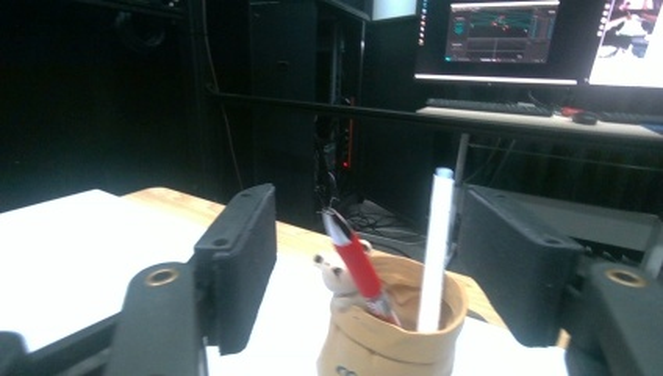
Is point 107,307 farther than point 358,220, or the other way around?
point 358,220

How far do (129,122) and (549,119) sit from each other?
54.67 inches

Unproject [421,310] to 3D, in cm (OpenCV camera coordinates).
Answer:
(5.1, 7.1, 19.7)

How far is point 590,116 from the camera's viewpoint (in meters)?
1.029

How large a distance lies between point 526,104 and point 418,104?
53.4 cm

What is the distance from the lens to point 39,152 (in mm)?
960

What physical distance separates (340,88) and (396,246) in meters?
0.945

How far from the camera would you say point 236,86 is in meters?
1.280

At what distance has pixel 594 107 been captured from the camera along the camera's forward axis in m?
1.257

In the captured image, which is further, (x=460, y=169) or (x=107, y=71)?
(x=460, y=169)

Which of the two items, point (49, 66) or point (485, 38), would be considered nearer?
point (49, 66)

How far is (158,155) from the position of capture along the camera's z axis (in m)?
1.263

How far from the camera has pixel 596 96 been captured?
1245 mm

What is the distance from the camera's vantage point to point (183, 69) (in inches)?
49.33

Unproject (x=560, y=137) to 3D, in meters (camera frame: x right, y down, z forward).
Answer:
(0.587, -0.131, 0.869)

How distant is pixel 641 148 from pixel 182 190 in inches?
57.77

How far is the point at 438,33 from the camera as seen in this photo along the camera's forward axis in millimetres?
1356

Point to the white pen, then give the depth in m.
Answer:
(435, 251), 0.194 m
